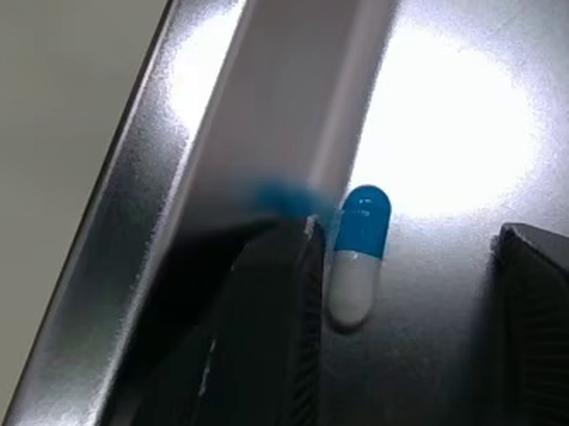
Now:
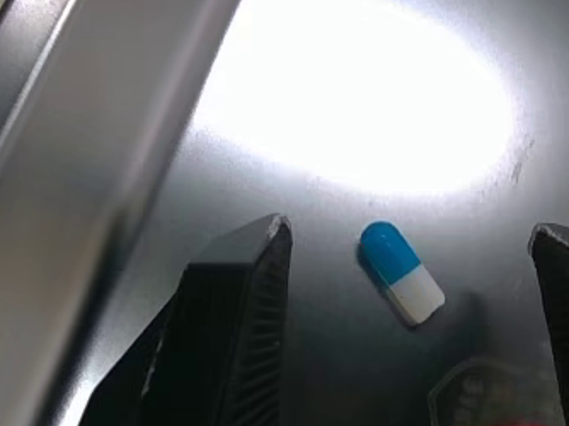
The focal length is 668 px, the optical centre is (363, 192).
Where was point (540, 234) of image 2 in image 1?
on the gripper
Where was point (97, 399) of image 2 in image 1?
on the gripper
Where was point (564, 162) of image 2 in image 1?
out of view
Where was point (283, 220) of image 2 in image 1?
on the gripper
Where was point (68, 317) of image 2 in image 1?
out of view
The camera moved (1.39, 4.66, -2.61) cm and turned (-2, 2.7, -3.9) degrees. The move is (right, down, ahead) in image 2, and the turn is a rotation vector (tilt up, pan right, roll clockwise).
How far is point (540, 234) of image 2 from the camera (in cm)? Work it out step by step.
Match in image 1: it moves with the camera, so can't triangulate
Estimated depth ≈ 11.1 cm
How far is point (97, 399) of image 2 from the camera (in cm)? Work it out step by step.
Match in image 1: it moves with the camera, so can't triangulate
Estimated depth ≈ 7.1 cm
